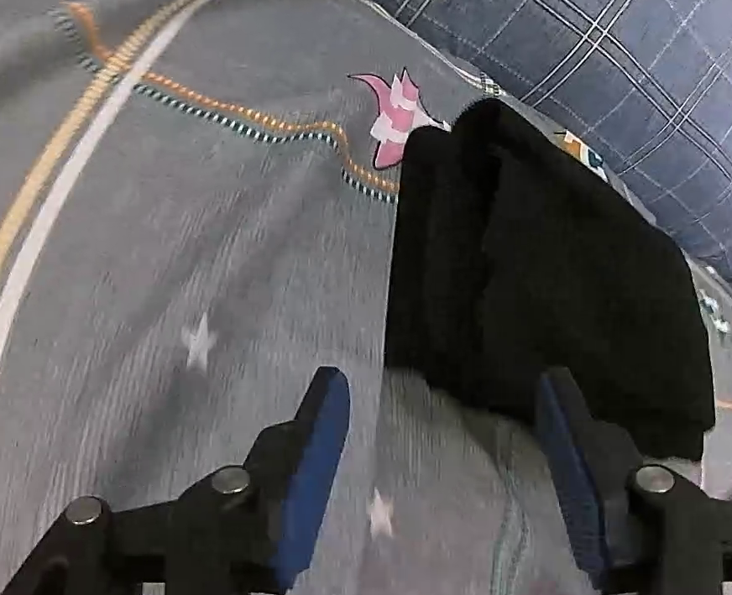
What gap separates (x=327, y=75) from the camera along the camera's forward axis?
0.27 metres

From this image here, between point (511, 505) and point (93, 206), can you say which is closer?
point (93, 206)

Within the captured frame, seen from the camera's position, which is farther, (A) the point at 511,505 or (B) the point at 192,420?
(A) the point at 511,505

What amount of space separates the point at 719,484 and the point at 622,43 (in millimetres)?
432

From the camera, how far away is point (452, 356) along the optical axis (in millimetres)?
190

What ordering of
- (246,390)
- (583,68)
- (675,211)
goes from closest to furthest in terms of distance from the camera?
(246,390), (583,68), (675,211)

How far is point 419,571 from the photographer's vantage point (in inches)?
7.39

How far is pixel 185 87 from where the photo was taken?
0.686 ft

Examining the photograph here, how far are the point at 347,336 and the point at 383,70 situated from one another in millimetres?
186

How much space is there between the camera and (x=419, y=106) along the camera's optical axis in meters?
0.31

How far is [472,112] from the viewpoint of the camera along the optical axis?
0.703 feet

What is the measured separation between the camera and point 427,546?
0.19 m

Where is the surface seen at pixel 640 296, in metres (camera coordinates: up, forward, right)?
(-0.002, 0.237, 0.139)

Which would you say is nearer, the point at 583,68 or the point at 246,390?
the point at 246,390

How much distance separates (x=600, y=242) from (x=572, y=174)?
3.7 cm

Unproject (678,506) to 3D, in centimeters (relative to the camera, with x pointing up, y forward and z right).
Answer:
(-3.4, 6.5, 4.6)

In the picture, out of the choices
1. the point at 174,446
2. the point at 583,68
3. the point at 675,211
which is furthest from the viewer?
the point at 675,211

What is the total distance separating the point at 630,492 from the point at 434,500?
14.1cm

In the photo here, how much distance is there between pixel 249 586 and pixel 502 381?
0.483ft

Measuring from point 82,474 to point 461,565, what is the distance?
0.15 meters

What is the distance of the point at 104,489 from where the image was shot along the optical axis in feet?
0.44

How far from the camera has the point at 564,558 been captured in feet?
0.76

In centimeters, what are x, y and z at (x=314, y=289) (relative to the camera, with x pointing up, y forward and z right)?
(0.3, 20.5, -2.1)
